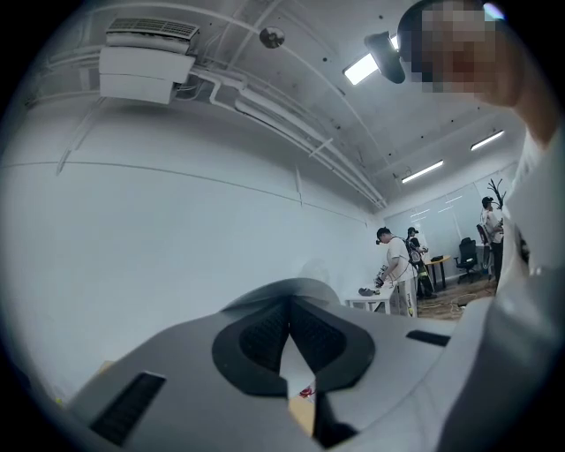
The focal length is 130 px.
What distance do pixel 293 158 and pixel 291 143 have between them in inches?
15.21

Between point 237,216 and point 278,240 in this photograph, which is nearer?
point 237,216

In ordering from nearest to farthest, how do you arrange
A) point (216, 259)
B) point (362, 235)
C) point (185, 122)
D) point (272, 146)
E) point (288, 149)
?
point (216, 259) → point (185, 122) → point (272, 146) → point (288, 149) → point (362, 235)

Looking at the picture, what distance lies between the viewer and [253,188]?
1.350 metres

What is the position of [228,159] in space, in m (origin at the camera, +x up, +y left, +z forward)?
(0.731, 0.598, 1.254)

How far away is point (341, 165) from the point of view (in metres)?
2.052

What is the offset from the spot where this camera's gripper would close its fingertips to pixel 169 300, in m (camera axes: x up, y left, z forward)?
(-0.412, 0.745, 0.523)

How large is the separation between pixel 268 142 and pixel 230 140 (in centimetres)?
64.2

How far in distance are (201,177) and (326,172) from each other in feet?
8.072

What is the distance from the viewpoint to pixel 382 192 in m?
3.994

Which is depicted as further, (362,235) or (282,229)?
(362,235)

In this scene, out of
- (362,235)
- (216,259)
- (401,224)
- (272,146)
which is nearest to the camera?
(216,259)

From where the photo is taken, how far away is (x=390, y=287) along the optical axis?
5.105 ft

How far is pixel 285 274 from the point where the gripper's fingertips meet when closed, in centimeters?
121.5

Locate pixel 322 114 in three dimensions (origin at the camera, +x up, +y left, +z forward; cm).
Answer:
(216.2, -71.6, 201.5)

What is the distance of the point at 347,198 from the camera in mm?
2987

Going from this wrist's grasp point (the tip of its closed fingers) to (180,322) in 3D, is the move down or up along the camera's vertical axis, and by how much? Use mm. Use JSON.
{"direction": "down", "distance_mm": 561}

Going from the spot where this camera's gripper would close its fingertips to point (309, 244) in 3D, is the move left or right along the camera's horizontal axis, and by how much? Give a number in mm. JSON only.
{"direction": "right", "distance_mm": 294}

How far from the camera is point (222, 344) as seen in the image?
0.054 m

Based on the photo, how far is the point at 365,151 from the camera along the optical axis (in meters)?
2.949

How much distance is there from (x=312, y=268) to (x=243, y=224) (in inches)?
30.17

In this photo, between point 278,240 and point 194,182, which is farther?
point 278,240

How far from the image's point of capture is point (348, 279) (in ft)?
6.368

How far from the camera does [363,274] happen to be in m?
2.340

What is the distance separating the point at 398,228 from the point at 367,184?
7.694 ft

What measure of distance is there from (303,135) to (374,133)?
2.224m

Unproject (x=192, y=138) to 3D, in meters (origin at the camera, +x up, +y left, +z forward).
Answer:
(0.926, 0.950, 1.046)
